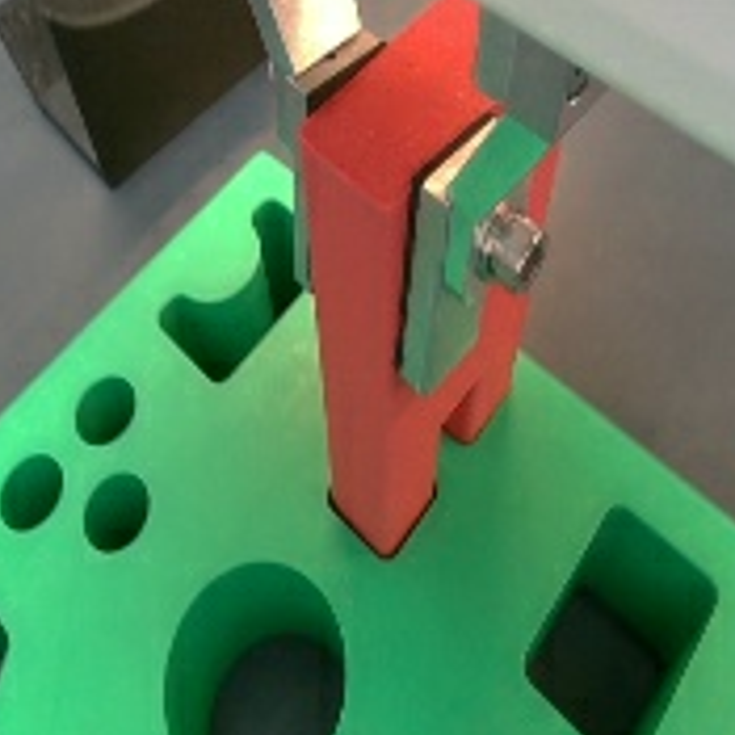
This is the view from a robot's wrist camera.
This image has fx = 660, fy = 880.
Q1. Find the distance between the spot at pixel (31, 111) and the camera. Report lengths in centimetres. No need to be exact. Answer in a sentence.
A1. The distance between the lens and the spot at pixel (31, 111) is 38 cm.

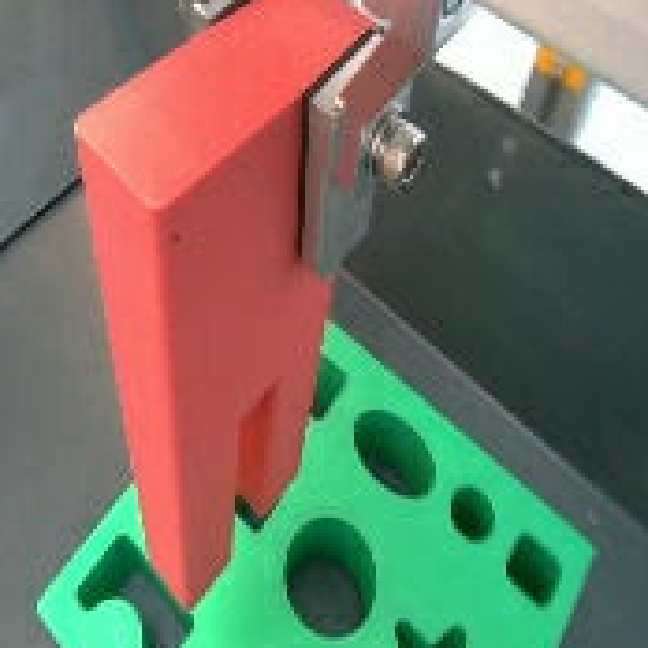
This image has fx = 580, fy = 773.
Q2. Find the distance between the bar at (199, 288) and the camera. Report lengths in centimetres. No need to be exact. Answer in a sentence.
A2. The distance between the lens and the bar at (199, 288) is 11 cm.

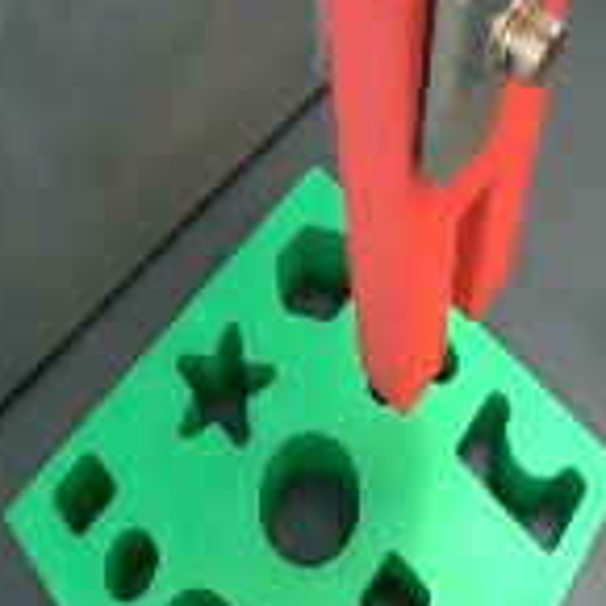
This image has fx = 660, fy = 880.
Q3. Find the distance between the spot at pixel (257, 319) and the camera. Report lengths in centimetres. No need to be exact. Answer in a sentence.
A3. The distance between the lens and the spot at pixel (257, 319) is 38 cm.

